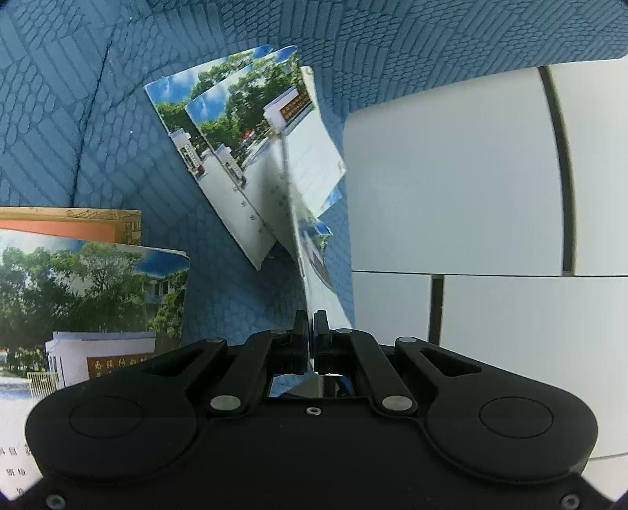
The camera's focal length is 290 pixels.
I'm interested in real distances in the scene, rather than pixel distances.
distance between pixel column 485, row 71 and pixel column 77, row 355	47.9 centimeters
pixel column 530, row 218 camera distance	36.3 centimeters
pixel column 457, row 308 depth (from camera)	44.8 centimeters
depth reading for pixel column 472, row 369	7.3 centimeters
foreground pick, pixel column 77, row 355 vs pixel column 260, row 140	pixel column 77, row 355
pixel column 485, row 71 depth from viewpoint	28.3 centimeters
